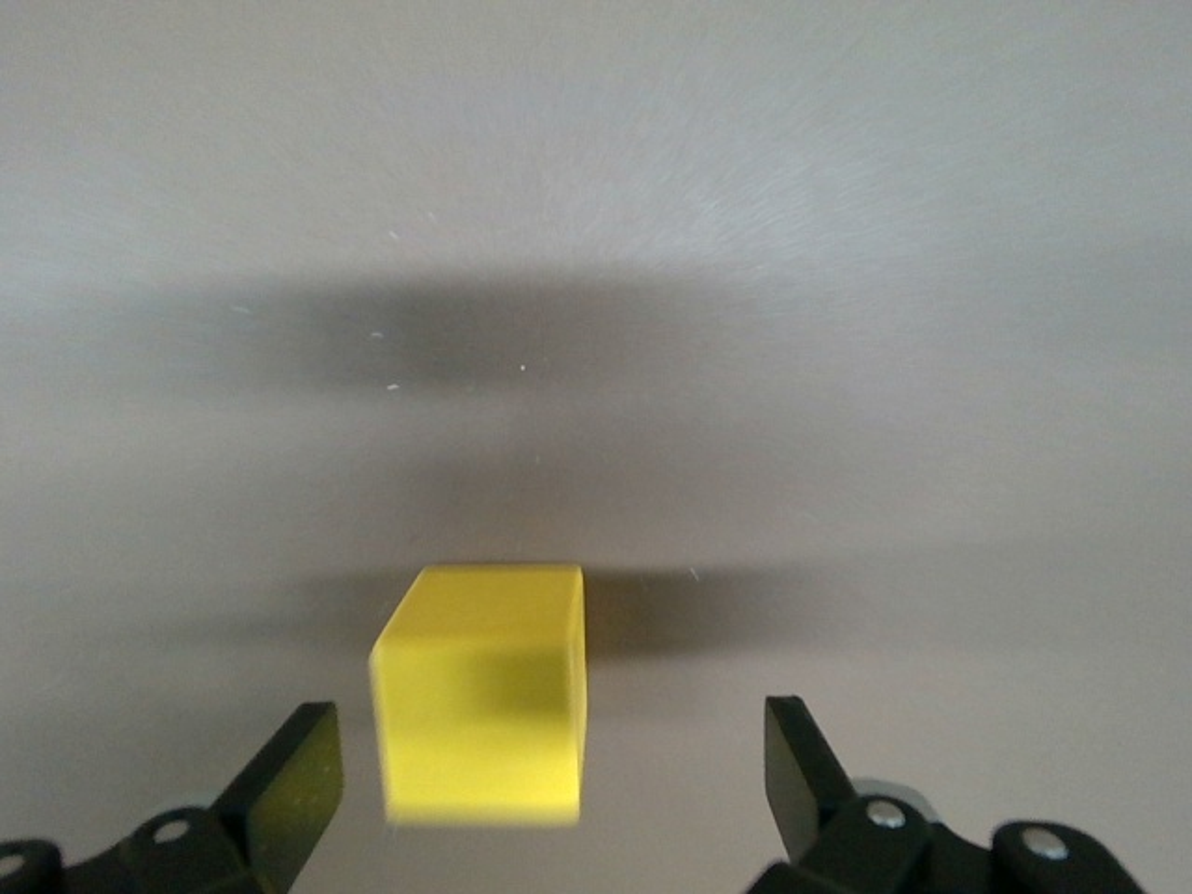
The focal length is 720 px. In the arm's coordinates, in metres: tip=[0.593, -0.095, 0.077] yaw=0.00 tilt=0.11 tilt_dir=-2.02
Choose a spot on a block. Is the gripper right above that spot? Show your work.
Block: pixel (481, 693)
Spot straight below the gripper: (559, 675)
Offset right in the image ≈ -0.019 m
Offset up in the image ≈ -0.005 m
Image right, in the arm's axes = (cos(yaw), sin(yaw)) = (cos(0.00), sin(0.00)) = (1.000, 0.000)
Image up, in the arm's axes = (-sin(yaw), cos(yaw)) = (0.000, 1.000)
Move = offset right * image right + offset up * image up = -0.019 * (1.000, 0.000) + (-0.005) * (0.000, 1.000) = (-0.019, -0.005) m
Goal = tip + move = (0.593, -0.095) + (-0.019, -0.005) = (0.574, -0.100) m
Distance to move = sqrt((-0.019)^2 + (-0.005)^2) = 0.01965 m
Lined up (within 0.02 m)? 0.01965 < 0.02, so yes
